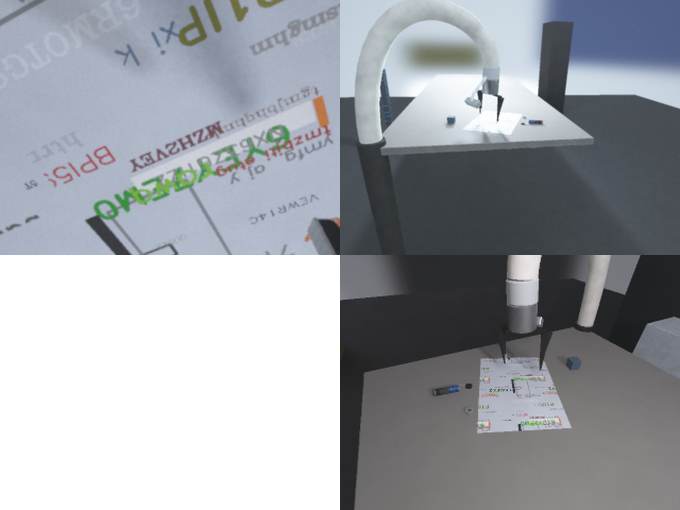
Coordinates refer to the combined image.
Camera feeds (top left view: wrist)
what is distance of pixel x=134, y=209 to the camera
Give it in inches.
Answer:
The camera is 6.6 in from pixel x=134, y=209.
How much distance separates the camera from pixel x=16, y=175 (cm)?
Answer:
Roughly 14.4 cm.
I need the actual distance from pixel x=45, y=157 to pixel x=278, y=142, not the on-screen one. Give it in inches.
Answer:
Best guess: 3.4 in.
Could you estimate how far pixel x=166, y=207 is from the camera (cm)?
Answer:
That's 16.9 cm.
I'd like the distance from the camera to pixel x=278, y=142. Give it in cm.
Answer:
Close to 15.8 cm.
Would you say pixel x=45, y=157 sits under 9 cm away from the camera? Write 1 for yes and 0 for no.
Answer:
0
